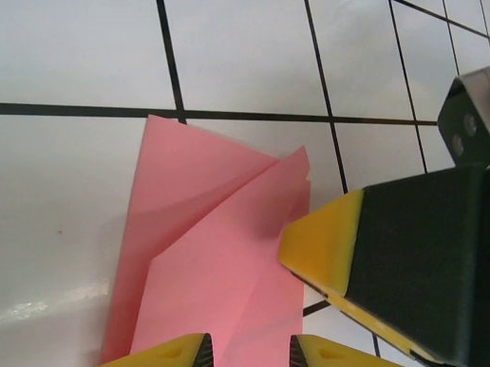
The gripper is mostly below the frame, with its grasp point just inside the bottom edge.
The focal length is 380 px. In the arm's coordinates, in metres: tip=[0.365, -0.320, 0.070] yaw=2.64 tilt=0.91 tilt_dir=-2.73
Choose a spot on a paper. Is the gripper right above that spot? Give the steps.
Paper: pixel (209, 260)
Going straight down, the gripper lands at: (151, 332)
Gap right in the image ≈ 0.024 m
Gap up in the image ≈ 0.028 m
Image right, in the arm's axes = (cos(yaw), sin(yaw)) = (cos(2.64), sin(2.64)) = (-0.877, 0.481)
Image up, in the arm's axes = (-sin(yaw), cos(yaw)) = (-0.481, -0.877)
Move = gap right × image right + gap up × image up = 0.024 × (-0.877, 0.481) + 0.028 × (-0.481, -0.877) = (-0.035, -0.013) m
Target = tip + move = (0.365, -0.320) + (-0.035, -0.013) = (0.330, -0.333) m
Length of the move = √((-0.035)² + (-0.013)²) = 0.037 m
Lined up (within 0.02 m)? 0.037 ≥ 0.02, so no
